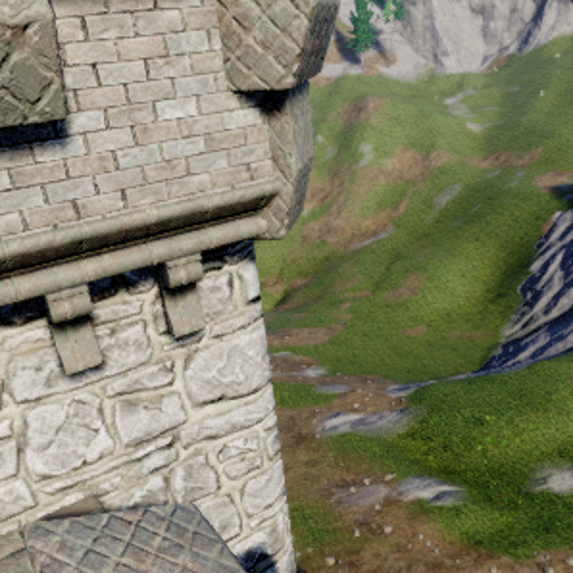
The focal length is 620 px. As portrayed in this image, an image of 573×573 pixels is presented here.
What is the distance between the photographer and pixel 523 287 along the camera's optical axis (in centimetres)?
4370

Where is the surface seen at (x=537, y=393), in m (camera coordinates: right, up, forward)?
(11.58, -4.94, 27.06)

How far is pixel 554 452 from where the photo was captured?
23.8 m

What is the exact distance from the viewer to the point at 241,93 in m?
5.22

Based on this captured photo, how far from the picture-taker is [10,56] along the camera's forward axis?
13.0 feet

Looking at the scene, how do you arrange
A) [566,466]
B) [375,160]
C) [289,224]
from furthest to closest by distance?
[375,160] > [566,466] > [289,224]

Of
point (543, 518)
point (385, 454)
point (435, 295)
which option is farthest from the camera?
point (435, 295)

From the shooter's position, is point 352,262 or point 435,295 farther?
point 352,262

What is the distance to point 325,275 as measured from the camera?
183 feet

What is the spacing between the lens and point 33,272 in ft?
16.3

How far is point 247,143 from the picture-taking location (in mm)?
5426

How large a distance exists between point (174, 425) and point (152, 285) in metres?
1.56

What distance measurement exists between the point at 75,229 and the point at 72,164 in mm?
478

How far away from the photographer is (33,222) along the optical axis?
4713 mm

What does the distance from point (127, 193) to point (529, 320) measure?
1572 inches

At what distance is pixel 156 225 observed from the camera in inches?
205

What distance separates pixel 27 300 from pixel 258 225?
2.06 meters

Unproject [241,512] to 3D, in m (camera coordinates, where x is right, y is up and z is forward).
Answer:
(-0.51, -2.72, 7.29)

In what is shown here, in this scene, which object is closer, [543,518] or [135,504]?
[135,504]

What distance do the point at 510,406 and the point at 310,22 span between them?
25.2 meters

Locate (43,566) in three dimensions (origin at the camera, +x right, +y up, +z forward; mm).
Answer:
(-1566, -1834, 4078)

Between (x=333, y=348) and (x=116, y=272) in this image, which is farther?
(x=333, y=348)

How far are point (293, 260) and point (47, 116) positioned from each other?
57412 mm
